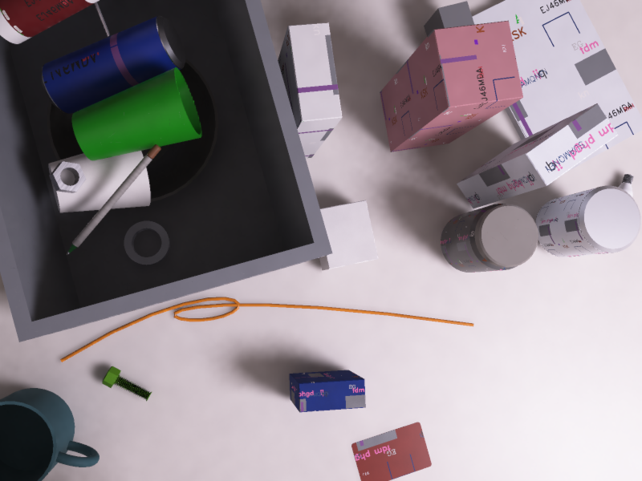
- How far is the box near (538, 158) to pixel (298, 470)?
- Roughly 433 mm.
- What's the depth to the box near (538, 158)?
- Roughly 655 mm.
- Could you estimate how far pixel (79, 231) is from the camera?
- Roughly 760 mm.
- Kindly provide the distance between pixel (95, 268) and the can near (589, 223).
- Roughly 543 mm.
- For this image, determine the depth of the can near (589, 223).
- Roughly 742 mm.
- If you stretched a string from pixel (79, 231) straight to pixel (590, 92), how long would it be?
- Roughly 638 mm.
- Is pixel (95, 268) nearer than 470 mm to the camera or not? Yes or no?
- No.
